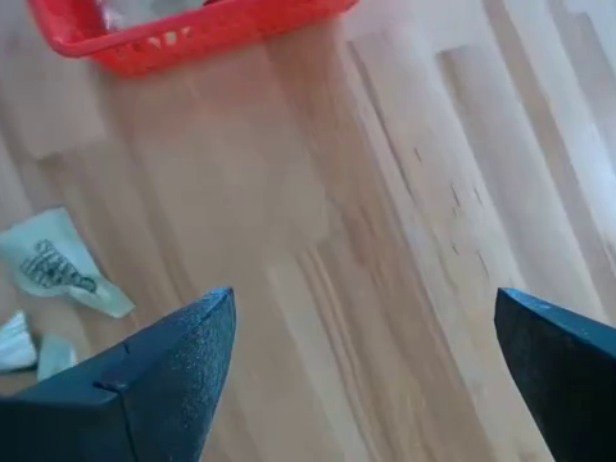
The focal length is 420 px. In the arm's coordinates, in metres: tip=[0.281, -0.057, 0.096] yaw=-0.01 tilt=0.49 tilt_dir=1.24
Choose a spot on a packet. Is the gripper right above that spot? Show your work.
Packet: pixel (40, 249)
Spot straight below the gripper: (314, 289)
Gap right in the picture ≈ -0.126 m
Gap up in the picture ≈ 0.018 m
Picture right, in the arm's axes = (cos(yaw), sin(yaw)) = (cos(-0.01), sin(-0.01)) = (1.000, -0.010)
Picture up, in the arm's axes = (-sin(yaw), cos(yaw)) = (0.010, 1.000)
Move = gap right × picture right + gap up × picture up = -0.126 × (1.000, -0.010) + 0.018 × (0.010, 1.000) = (-0.126, 0.019) m
Target = tip + move = (0.281, -0.057) + (-0.126, 0.019) = (0.155, -0.038) m
Distance to move = √((-0.126)² + 0.019²) = 0.127 m
Lined up (within 0.02 m)? 0.127 ≥ 0.02, so no
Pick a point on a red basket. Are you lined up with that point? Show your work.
Red basket: pixel (135, 50)
Spot straight below the gripper: (314, 289)
Gap right in the picture ≈ -0.079 m
Gap up in the picture ≈ 0.096 m
Picture right, in the arm's axes = (cos(yaw), sin(yaw)) = (cos(-0.01), sin(-0.01)) = (1.000, -0.010)
Picture up, in the arm's axes = (-sin(yaw), cos(yaw)) = (0.010, 1.000)
Move = gap right × picture right + gap up × picture up = -0.079 × (1.000, -0.010) + 0.096 × (0.010, 1.000) = (-0.078, 0.097) m
Target = tip + move = (0.281, -0.057) + (-0.078, 0.097) = (0.203, 0.040) m
Distance to move = √((-0.078)² + 0.097²) = 0.124 m
Lined up (within 0.02 m)? 0.124 ≥ 0.02, so no
